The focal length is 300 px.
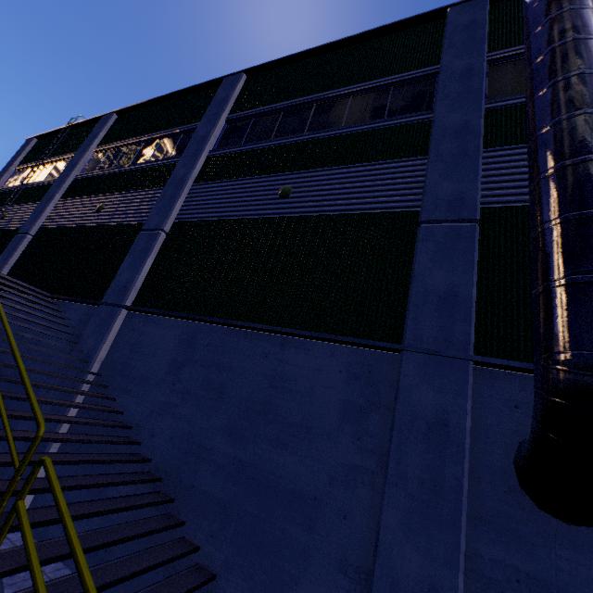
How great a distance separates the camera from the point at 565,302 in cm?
313

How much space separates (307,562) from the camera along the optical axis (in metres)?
4.12

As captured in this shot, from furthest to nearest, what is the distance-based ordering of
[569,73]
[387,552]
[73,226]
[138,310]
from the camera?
[73,226] > [138,310] > [569,73] > [387,552]

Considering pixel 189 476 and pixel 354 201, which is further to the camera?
pixel 354 201

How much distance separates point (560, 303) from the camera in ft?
10.4

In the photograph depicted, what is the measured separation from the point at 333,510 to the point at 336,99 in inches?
398

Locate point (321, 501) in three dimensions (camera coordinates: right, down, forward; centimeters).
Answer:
(36, 304, 439)

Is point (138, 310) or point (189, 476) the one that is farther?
point (138, 310)

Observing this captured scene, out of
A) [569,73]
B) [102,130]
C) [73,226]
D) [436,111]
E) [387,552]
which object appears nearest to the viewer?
[387,552]

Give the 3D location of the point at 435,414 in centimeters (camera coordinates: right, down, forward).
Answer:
(195, 166, 416)

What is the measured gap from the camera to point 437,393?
4.26 meters

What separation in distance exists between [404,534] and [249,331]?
4093 millimetres

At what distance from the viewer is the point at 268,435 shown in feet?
16.8

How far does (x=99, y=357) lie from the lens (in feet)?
24.3

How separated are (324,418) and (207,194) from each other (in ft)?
24.1

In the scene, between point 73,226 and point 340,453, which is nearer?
point 340,453

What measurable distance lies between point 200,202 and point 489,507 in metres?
9.28

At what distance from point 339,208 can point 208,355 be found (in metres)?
4.38

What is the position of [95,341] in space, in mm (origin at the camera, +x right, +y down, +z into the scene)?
(-5132, 1150, 7586)

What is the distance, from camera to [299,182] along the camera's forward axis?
771 cm

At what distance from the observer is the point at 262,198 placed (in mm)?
7969

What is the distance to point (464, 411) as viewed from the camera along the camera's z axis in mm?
4047

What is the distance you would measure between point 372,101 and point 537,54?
4.13 m
